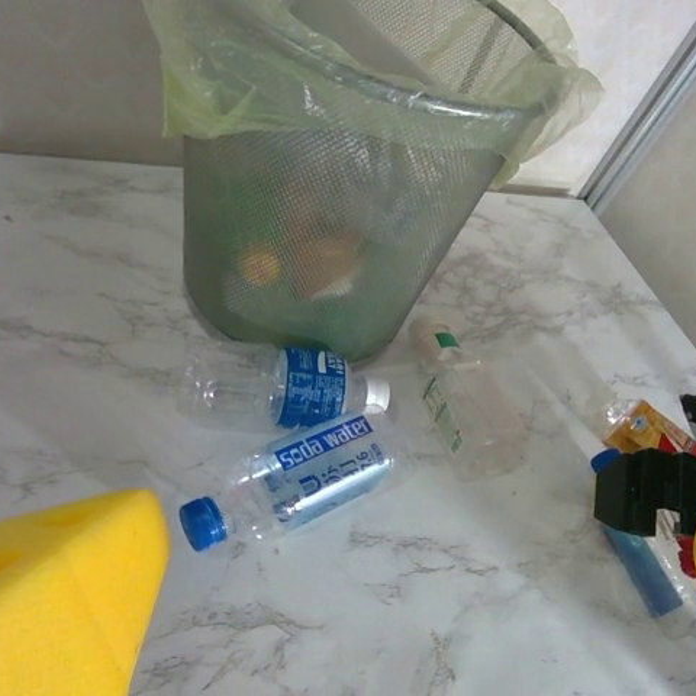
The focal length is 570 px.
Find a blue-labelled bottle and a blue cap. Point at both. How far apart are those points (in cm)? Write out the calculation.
Blue-labelled bottle: at (313, 470), depth: about 39.0 cm
Blue cap: at (200, 515), depth: about 35.8 cm
Gap across the image: about 6.9 cm
Depth gap = 39.0 - 35.8 = 3.2 cm
Distance = sqrt(gap across the image^2 + depth gap^2) = sqrt(6.9^2 + 3.2^2) = 7.6 cm
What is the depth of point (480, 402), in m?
0.49
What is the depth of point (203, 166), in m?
0.38
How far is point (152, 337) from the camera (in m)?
0.47
